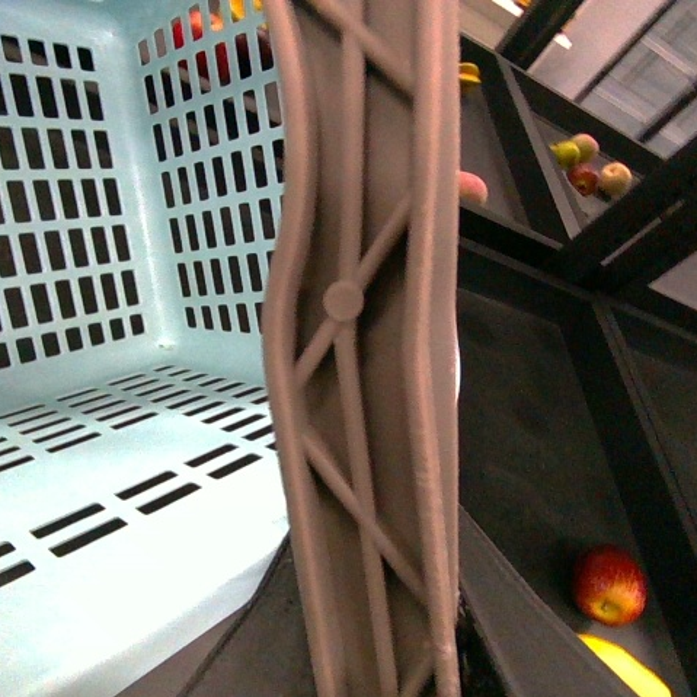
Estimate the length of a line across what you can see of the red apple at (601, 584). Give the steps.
True span: about 8.2 cm
Edge pixels: (574, 584), (646, 584)
Span in the image = 646 - 574 = 72 px
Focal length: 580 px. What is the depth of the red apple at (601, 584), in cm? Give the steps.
Depth = focal length * true span / span in the image = 580 * 8.2 / 72 = 66.1 cm
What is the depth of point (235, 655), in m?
0.07
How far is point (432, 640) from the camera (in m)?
0.07
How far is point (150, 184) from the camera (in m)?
0.34
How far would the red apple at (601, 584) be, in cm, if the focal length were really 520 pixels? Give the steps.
Depth = focal length * true span / span in the image = 520 * 8.2 / 72 = 59.2 cm
